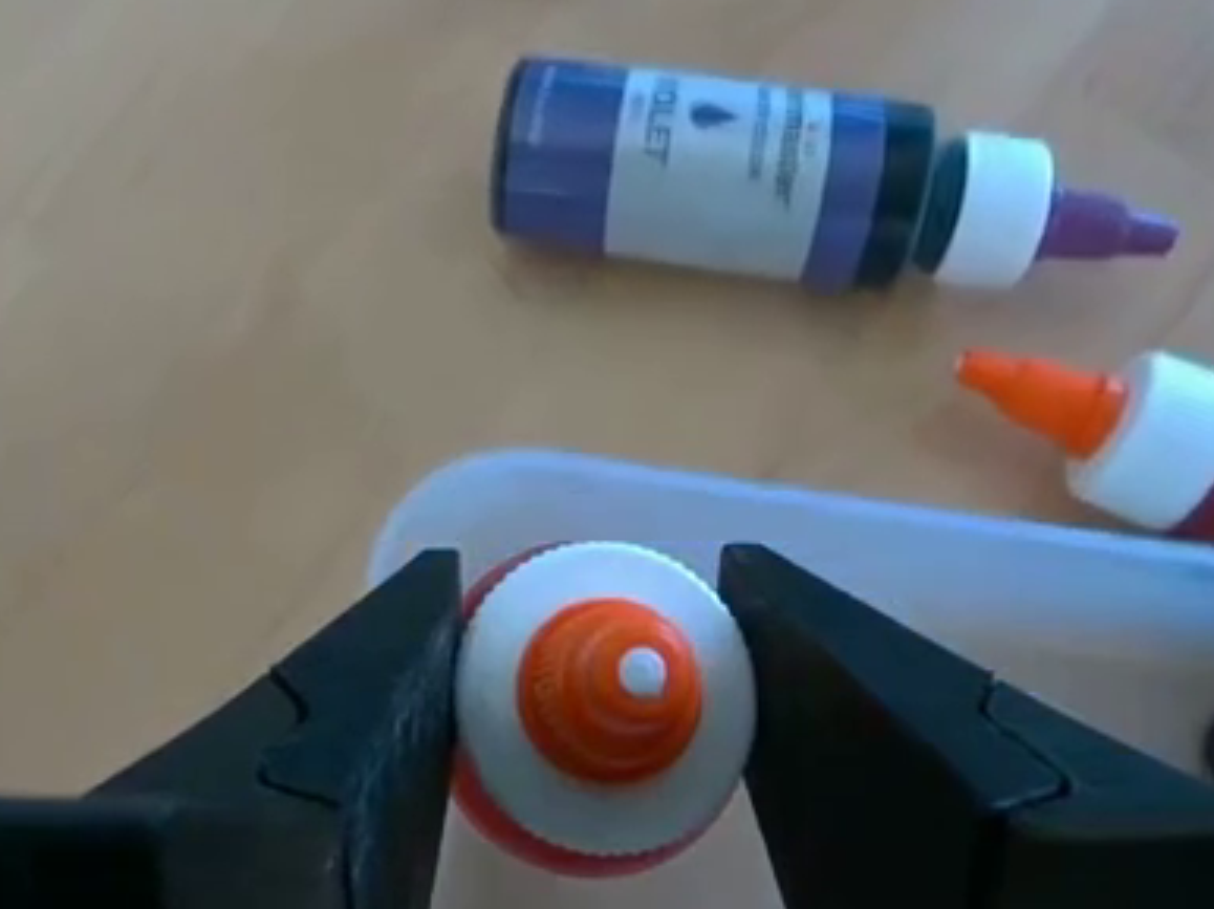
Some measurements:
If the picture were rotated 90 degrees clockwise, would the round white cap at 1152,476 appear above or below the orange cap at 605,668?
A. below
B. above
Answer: A
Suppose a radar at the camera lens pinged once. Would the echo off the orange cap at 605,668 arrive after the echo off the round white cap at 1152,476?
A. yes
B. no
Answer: B
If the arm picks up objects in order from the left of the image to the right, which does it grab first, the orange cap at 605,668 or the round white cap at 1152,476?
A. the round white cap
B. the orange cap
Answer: B
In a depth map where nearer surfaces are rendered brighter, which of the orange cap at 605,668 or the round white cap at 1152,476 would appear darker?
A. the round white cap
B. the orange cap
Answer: A
